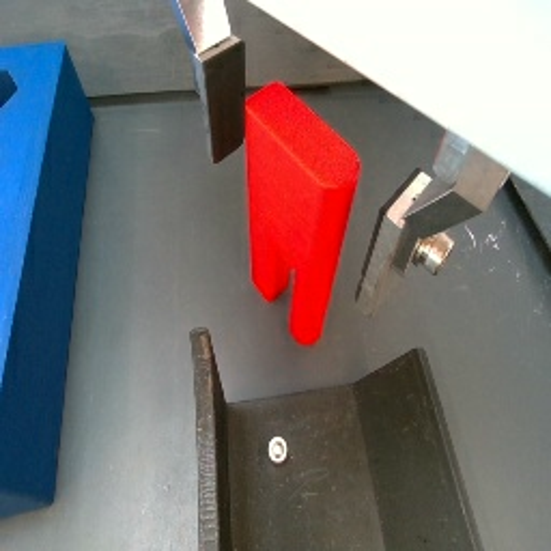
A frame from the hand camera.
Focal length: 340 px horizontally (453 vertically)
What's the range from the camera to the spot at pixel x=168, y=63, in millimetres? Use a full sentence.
Seen from the camera, the spot at pixel x=168, y=63 lies at a depth of 282 millimetres.

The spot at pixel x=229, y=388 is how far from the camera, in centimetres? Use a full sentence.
The estimated depth of the spot at pixel x=229, y=388 from the camera is 19.1 centimetres.

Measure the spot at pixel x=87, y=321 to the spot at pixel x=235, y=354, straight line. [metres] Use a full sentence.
Going straight from the spot at pixel x=87, y=321 to the spot at pixel x=235, y=354 covers 0.094 metres.

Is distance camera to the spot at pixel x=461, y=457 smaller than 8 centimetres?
no

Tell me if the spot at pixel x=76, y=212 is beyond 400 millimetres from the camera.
no

